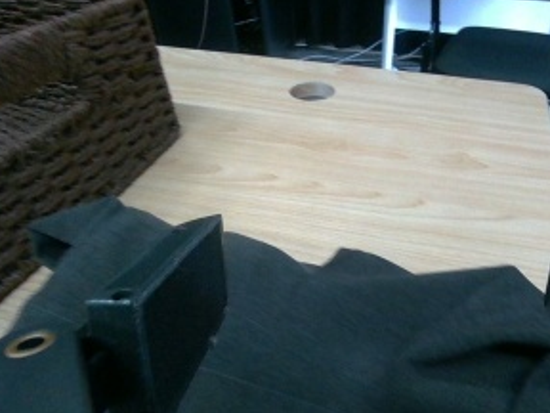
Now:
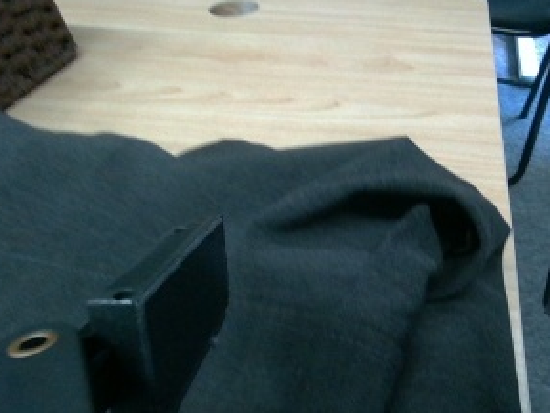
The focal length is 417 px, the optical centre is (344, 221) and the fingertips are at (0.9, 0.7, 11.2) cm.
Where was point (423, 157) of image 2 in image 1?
[534, 292]
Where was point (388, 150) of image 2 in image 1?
[503, 282]
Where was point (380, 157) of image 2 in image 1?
[499, 291]
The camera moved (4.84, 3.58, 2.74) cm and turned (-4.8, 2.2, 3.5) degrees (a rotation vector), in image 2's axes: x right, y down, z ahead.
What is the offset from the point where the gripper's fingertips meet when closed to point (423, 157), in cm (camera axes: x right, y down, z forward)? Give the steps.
Same point in image 1: (534, 292)
Lens distortion: small
Without the rotation = (534, 292) rotated by (4.8, -2.2, -3.5) degrees = (516, 245)
Disparity in x = 516 - 423 = 93 px
Pixels from centre = 516 - 344 = 172 px
Depth = (focal length * move right - pixels from centre * move ahead) / disparity = (417 * 4.84 - 172 * 2.74) / 93 = (2018.28 - 471.28) / 93 = 1547 / 93 = 16.6 cm
Right of the camera = (x - centre x) * depth / focal length = (423 - 344) * 16.6 / 417 = 3.1 cm
Down from the camera = (y - centre y) * depth / focal length = (157 - 221) * 16.6 / 417 = -2.5 cm
From the fingertips = (right, down, depth) - fingertips = (3.1, -2.5, 16.6) - (0.9, 0.7, 11.2) = (2.2, -3.2, 5.4) cm
Would the fingertips close on that exact spot? no
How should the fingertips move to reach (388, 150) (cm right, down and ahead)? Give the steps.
Same point in image 1: (503, 282)
Lens distortion: small
Without the rotation = (503, 282) rotated by (4.8, -2.2, -3.5) degrees = (486, 237)
Disparity in x = 486 - 388 = 98 px
Pixels from centre = 486 - 344 = 142 px
Depth = (focal length * move right - pixels from centre * move ahead) / disparity = (417 * 4.84 - 142 * 2.74) / 98 = (2018.28 - 389.08) / 98 = 1629.2 / 98 = 16.6 cm
Right of the camera = (x - centre x) * depth / focal length = (388 - 344) * 16.6 / 417 = 1.8 cm
Down from the camera = (y - centre y) * depth / focal length = (150 - 221) * 16.6 / 417 = -2.8 cm
From the fingertips = (right, down, depth) - fingertips = (1.8, -2.8, 16.6) - (0.9, 0.7, 11.2) = (0.9, -3.5, 5.4) cm
Would the fingertips close on that exact spot? no
